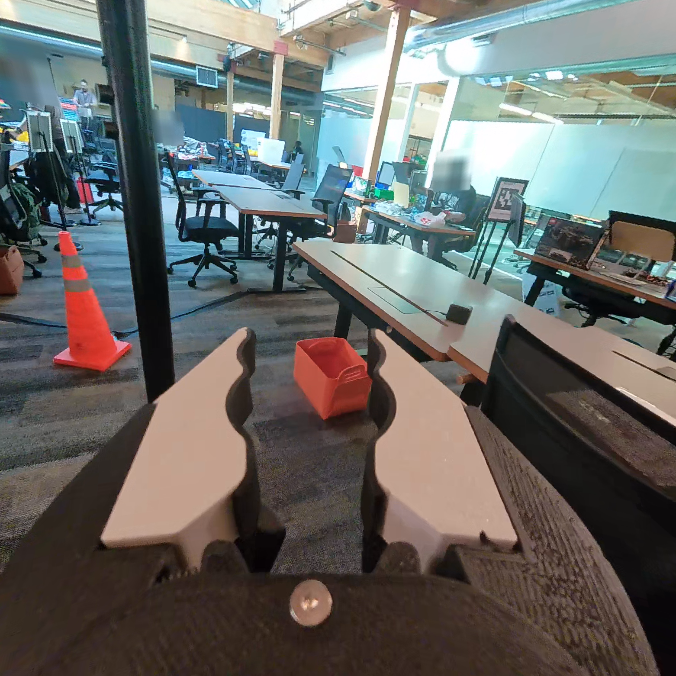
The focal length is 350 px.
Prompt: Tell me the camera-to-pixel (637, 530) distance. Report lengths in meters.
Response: Roughly 0.50 m.

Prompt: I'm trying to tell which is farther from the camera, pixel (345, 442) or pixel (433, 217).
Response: Pixel (433, 217).

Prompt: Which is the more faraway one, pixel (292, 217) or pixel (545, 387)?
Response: Pixel (292, 217).

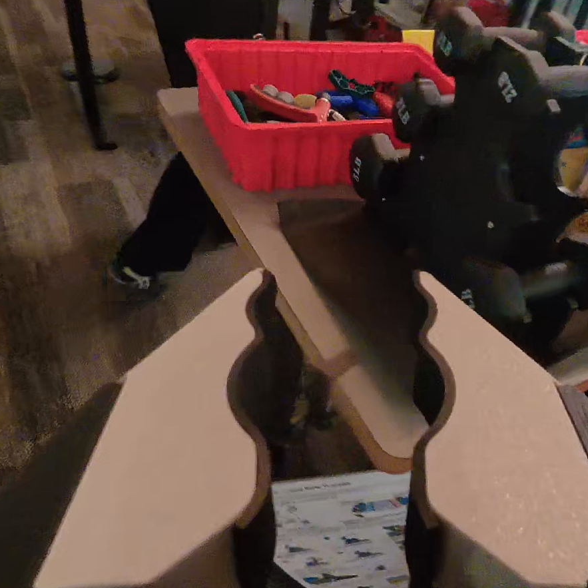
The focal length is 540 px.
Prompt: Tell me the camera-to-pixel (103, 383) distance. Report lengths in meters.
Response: Roughly 1.44 m.

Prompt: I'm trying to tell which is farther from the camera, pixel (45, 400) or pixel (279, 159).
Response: Pixel (45, 400).

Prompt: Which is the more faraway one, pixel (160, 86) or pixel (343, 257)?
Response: Pixel (160, 86).

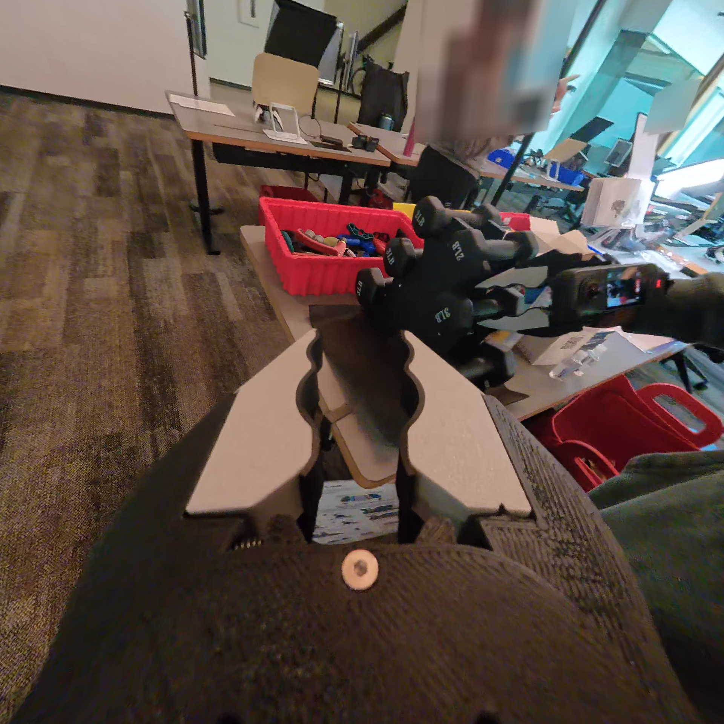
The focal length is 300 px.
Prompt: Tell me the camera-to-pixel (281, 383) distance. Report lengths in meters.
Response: Roughly 0.10 m.

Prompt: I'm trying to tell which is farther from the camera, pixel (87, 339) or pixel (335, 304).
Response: Pixel (87, 339).

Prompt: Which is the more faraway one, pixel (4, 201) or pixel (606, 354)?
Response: Pixel (4, 201).

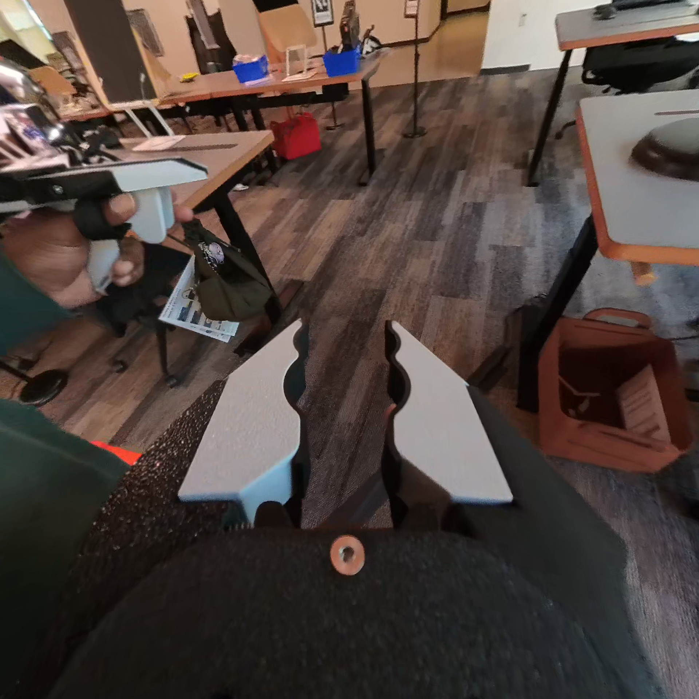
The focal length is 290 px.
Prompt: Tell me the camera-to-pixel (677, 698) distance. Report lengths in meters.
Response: Roughly 0.69 m.

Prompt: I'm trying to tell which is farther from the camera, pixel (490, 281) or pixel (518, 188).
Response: Pixel (518, 188).

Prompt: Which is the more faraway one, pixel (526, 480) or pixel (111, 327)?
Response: Pixel (111, 327).

